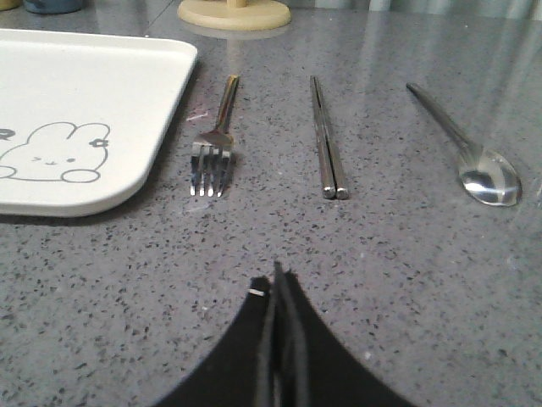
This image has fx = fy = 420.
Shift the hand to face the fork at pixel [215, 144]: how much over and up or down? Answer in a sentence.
Relative to where the gripper currently aims, the fork at pixel [215, 144] lies 4 centimetres to the left and 1 centimetre up.
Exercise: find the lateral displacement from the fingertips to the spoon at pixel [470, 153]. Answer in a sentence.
To line the gripper up with the spoon at pixel [470, 153], it needs to move 13 centimetres to the right.
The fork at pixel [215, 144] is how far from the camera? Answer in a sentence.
The distance from the camera to the fork at pixel [215, 144] is 24 centimetres.
